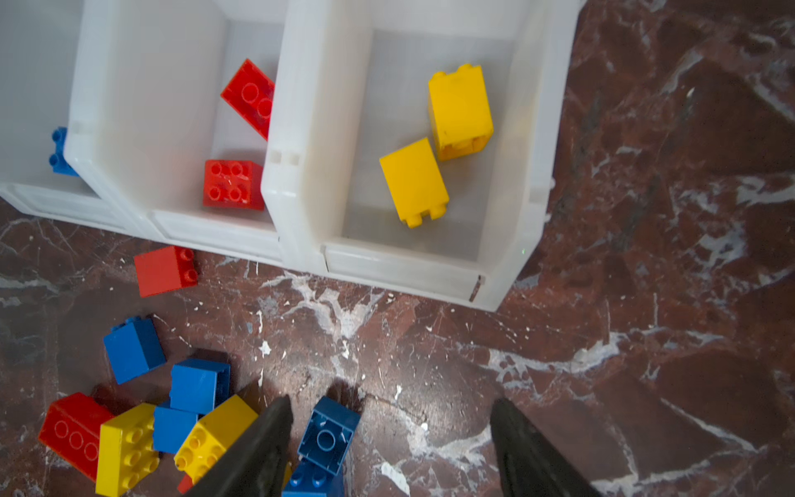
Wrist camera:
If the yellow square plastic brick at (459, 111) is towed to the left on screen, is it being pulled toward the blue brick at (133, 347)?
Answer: yes
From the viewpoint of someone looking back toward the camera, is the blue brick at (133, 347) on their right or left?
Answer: right
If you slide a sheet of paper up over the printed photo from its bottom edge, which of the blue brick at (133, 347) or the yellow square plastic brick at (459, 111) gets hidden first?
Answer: the blue brick
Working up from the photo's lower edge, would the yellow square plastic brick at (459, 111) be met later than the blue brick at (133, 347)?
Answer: yes
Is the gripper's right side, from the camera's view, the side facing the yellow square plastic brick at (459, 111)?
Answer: yes
